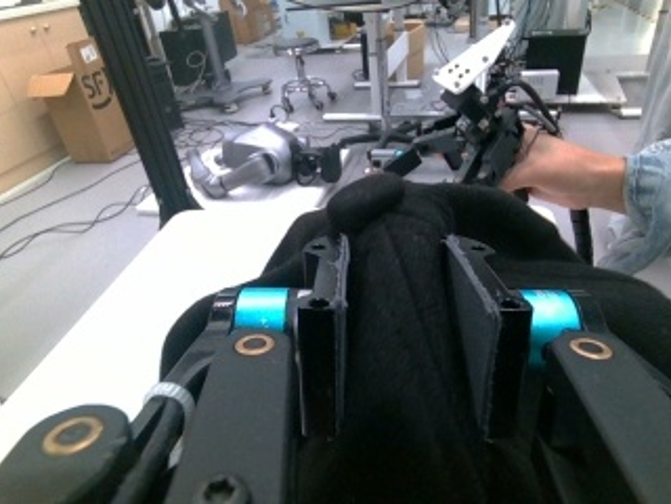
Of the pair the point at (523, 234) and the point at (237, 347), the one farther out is the point at (523, 234).
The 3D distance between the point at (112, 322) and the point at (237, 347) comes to 0.529 meters.
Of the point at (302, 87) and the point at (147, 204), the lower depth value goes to the point at (147, 204).
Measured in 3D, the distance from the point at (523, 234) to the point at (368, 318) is 0.081 meters.
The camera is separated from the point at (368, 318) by 0.093 meters.
